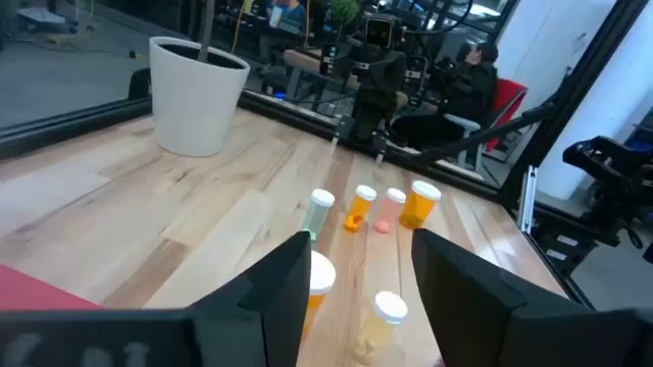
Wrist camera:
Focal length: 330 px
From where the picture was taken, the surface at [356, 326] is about 31cm away.
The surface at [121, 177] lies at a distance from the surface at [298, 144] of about 34cm.
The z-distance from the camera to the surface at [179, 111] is 44cm.
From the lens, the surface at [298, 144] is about 65cm away.
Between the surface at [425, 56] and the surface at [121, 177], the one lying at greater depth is the surface at [425, 56].
